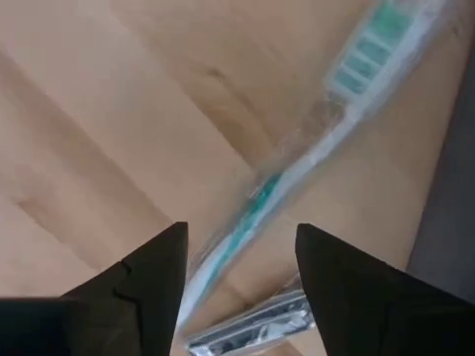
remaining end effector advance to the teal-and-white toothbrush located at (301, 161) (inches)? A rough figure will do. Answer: around 1in
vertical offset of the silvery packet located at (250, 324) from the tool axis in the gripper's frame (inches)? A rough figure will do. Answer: 3in down
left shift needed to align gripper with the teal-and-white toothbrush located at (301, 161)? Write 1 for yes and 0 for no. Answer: 0
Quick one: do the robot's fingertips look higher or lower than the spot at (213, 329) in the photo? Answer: higher
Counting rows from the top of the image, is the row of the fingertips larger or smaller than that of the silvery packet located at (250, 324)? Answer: smaller
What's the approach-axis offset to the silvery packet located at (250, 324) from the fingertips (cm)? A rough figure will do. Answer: around 3cm
